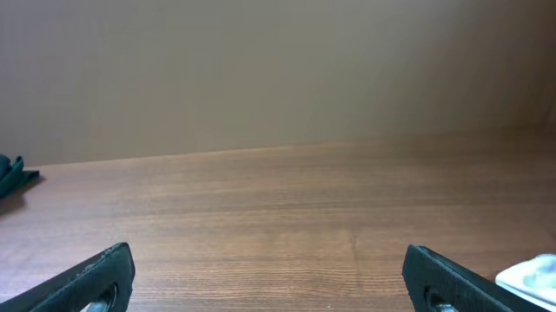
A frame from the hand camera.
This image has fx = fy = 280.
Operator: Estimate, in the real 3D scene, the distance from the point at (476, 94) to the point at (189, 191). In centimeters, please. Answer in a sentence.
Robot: A straight line from the point at (476, 94) to the point at (189, 191) would be 59.1 cm long.
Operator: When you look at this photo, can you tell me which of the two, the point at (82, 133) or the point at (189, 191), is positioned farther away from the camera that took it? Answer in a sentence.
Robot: Of the point at (82, 133) and the point at (189, 191), the one with the larger depth is the point at (82, 133).
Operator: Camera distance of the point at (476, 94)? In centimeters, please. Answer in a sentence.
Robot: The distance from the camera to the point at (476, 94) comes out to 56.2 cm.
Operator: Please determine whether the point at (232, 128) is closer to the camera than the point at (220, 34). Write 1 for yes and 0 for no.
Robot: 0
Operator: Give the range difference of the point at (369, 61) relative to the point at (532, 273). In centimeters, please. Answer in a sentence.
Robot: The camera's distance to the point at (369, 61) is greater than its distance to the point at (532, 273) by 27.7 cm.
